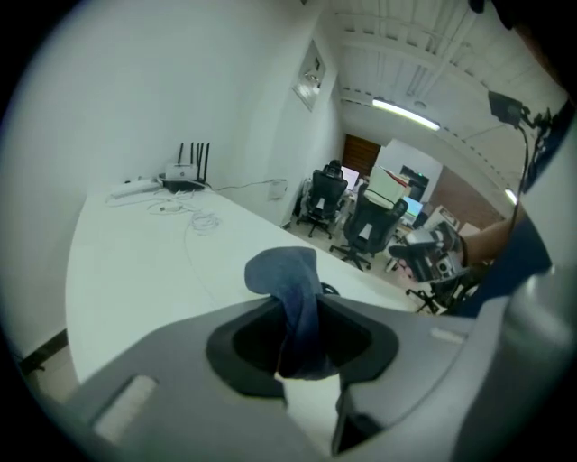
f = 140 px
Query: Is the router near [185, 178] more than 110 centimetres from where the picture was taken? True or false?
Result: False.
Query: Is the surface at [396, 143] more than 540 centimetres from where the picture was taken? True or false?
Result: False.
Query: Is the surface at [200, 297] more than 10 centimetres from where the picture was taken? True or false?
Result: True.
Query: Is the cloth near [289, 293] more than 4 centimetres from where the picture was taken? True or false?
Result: True.
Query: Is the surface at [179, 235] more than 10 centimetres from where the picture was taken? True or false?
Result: True.
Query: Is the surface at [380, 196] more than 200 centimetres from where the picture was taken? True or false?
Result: False.
